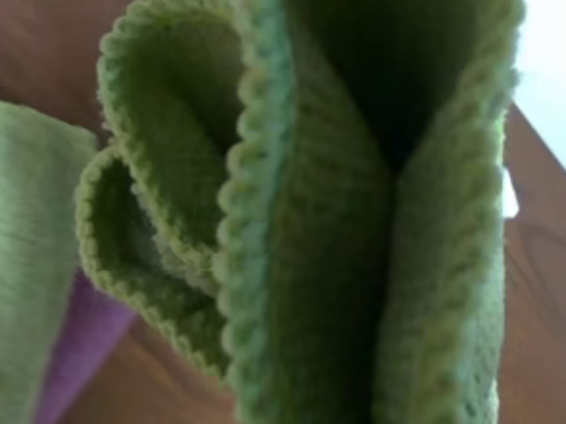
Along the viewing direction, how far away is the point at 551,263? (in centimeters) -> 51.7 centimeters
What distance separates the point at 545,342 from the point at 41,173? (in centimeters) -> 43.5 centimeters
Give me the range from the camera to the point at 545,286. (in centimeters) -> 50.5 centimeters
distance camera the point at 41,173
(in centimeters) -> 18.2 centimeters
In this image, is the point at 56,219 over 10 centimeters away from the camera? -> Yep
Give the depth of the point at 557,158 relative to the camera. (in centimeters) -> 58.2 centimeters
